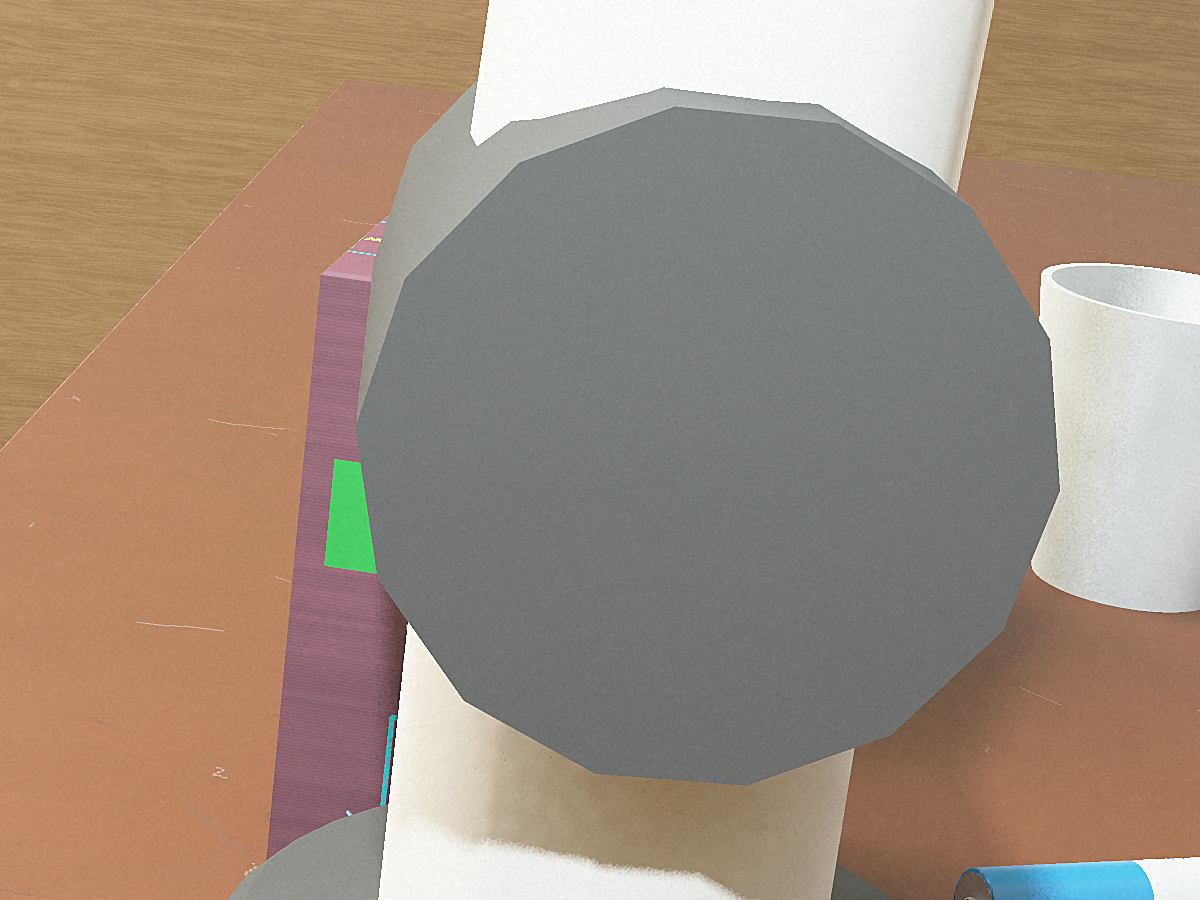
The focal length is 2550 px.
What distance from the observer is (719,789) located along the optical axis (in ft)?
1.272

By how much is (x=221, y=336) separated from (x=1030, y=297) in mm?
429

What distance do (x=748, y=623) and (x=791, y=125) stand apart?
0.233ft

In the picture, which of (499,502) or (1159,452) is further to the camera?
(1159,452)

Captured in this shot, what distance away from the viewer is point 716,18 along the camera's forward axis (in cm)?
35.5

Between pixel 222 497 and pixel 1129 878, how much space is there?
0.327 meters

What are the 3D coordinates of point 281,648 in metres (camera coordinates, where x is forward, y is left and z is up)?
(0.644, 0.080, -0.050)

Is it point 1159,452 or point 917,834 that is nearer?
point 917,834

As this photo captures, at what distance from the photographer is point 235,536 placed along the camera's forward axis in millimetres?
724

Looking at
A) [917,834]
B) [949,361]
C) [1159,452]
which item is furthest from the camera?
[1159,452]

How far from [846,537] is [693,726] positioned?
0.116 ft

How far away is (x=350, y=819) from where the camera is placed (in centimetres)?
46.8

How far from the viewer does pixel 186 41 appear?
3.301m

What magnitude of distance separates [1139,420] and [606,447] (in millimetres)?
414

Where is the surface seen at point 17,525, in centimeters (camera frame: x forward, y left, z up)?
(71.0, 16.2, -2.1)

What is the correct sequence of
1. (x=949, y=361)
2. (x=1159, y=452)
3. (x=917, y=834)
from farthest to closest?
(x=1159, y=452) > (x=917, y=834) > (x=949, y=361)

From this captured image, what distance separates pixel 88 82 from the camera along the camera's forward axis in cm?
330.2

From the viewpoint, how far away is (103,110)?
331.4cm

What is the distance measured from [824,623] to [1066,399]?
405 mm

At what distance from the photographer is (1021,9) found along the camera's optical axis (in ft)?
11.192

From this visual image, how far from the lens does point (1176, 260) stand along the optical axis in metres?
1.341

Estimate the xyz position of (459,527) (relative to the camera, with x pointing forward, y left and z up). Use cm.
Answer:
(35.5, 2.0, -1.1)
